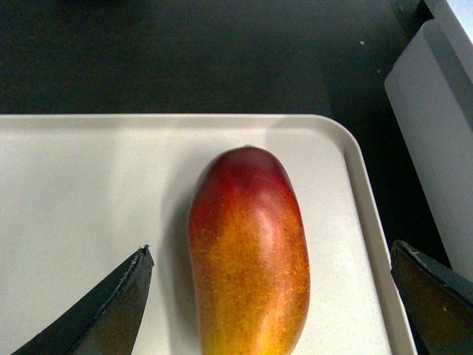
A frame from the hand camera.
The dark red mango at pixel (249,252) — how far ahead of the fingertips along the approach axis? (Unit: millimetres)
21 millimetres
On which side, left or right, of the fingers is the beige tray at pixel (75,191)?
left
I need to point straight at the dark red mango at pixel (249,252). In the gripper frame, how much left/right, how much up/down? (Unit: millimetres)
7 millimetres to the left and 20 millimetres down
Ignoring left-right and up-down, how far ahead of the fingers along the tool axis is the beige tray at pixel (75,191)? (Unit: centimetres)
9.3 centimetres
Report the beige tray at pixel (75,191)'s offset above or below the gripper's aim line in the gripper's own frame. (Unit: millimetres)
34 millimetres down
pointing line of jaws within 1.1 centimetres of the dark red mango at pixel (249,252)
no
